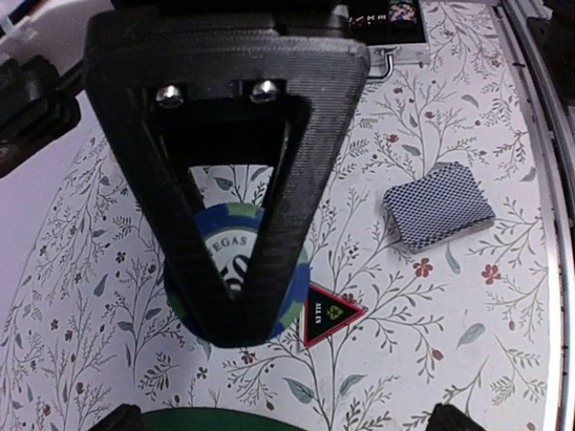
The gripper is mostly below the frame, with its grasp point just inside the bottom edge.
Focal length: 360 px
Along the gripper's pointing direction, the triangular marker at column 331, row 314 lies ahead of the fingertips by 7.4 in.
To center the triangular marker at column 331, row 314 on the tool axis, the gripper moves 1.5 in to the right and 3.8 in down.
